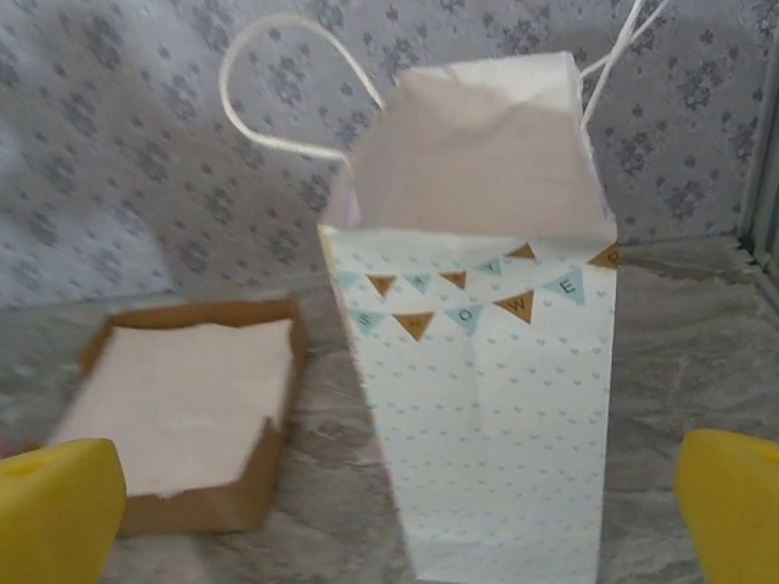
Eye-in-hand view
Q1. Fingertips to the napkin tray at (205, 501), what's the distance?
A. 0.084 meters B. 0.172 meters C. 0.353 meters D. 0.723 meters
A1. C. 0.353 meters

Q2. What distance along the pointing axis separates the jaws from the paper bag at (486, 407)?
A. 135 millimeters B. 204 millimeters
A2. A. 135 millimeters

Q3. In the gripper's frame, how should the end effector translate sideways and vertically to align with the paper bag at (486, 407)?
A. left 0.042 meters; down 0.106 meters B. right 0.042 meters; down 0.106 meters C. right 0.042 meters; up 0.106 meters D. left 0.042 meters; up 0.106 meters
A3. B. right 0.042 meters; down 0.106 meters

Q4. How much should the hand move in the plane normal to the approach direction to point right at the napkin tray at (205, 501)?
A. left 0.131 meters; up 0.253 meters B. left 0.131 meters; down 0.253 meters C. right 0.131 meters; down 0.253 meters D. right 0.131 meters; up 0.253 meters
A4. B. left 0.131 meters; down 0.253 meters

